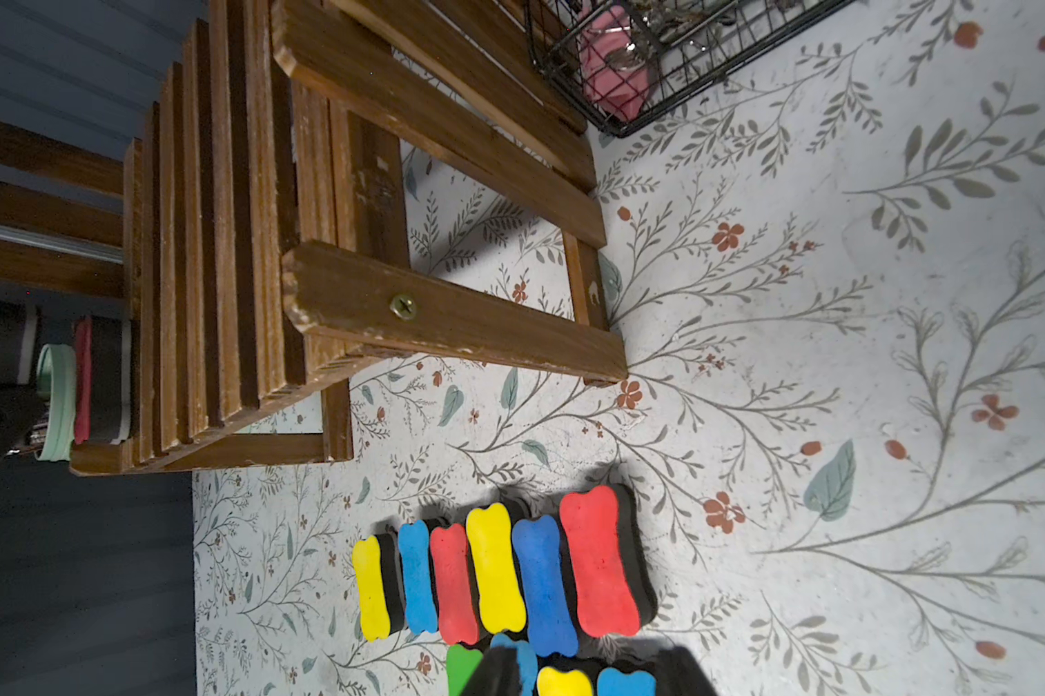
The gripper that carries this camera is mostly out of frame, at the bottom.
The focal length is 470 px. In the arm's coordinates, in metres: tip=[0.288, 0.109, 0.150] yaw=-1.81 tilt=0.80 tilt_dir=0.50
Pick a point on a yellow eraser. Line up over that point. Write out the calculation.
Yellow eraser: at (503, 610)
Spot straight below the gripper: (775, 551)
Gap right in the image ~ -0.152 m
Gap up in the image ~ -0.047 m
Image right, in the arm's axes = (cos(yaw), sin(yaw)) = (cos(-1.81), sin(-1.81)) = (-0.237, -0.972)
Image up, in the arm's axes = (-sin(yaw), cos(yaw)) = (0.972, -0.237)
Move = gap right * image right + gap up * image up = -0.152 * (-0.237, -0.972) + (-0.047) * (0.972, -0.237) = (-0.010, 0.159) m
Target = tip + move = (0.288, 0.109) + (-0.010, 0.159) = (0.278, 0.268) m
Length of the move = sqrt((-0.010)**2 + 0.159**2) = 0.159 m
Lined up before the move (within 0.02 m)? 0.159 >= 0.02, so no
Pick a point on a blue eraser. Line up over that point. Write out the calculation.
Blue eraser: at (535, 536)
Spot straight below the gripper: (775, 551)
Gap right in the image ~ -0.125 m
Gap up in the image ~ -0.003 m
Image right, in the arm's axes = (cos(yaw), sin(yaw)) = (cos(-1.81), sin(-1.81)) = (-0.237, -0.972)
Image up, in the arm's axes = (-sin(yaw), cos(yaw)) = (0.972, -0.237)
Move = gap right * image right + gap up * image up = -0.125 * (-0.237, -0.972) + (-0.003) * (0.972, -0.237) = (0.027, 0.122) m
Target = tip + move = (0.288, 0.109) + (0.027, 0.122) = (0.315, 0.231) m
Length of the move = sqrt(0.027**2 + 0.122**2) = 0.125 m
Lined up before the move (within 0.02 m)? 0.125 >= 0.02, so no
